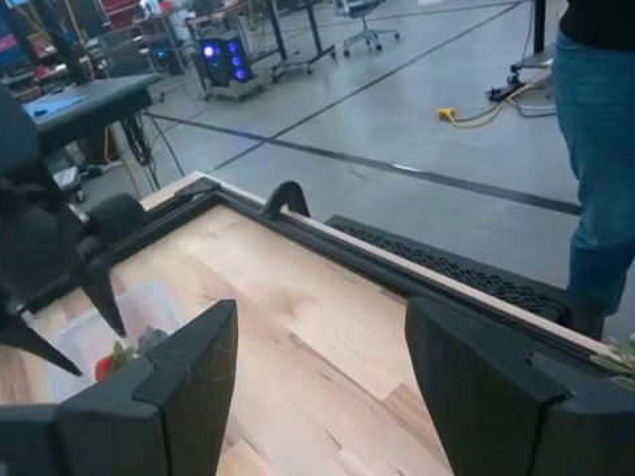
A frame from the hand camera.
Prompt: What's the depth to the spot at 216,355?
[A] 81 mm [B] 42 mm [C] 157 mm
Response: [A] 81 mm

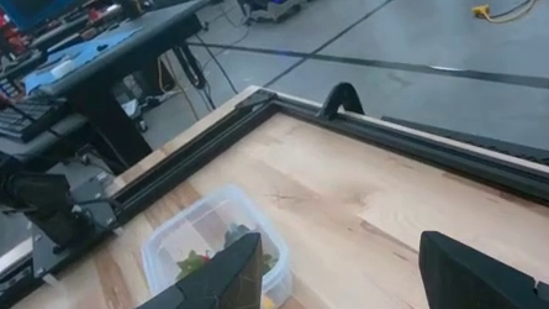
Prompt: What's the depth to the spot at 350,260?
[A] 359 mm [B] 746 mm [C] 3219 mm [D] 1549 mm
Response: [A] 359 mm

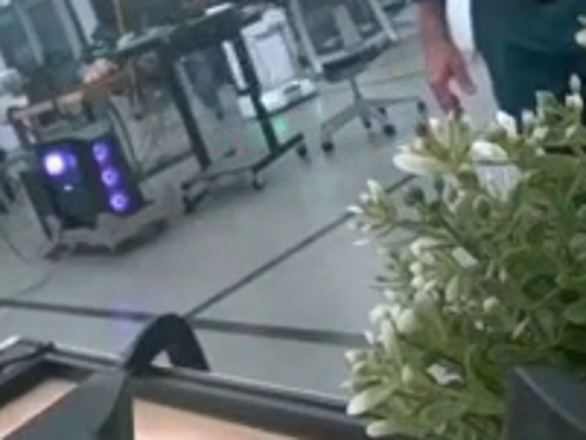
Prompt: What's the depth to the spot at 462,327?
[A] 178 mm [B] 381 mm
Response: [A] 178 mm

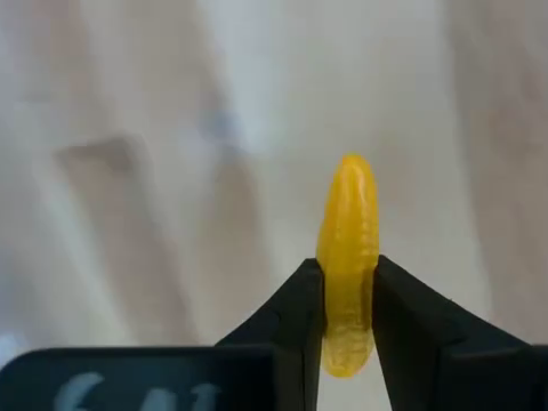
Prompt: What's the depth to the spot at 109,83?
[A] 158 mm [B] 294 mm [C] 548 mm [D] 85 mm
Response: [A] 158 mm

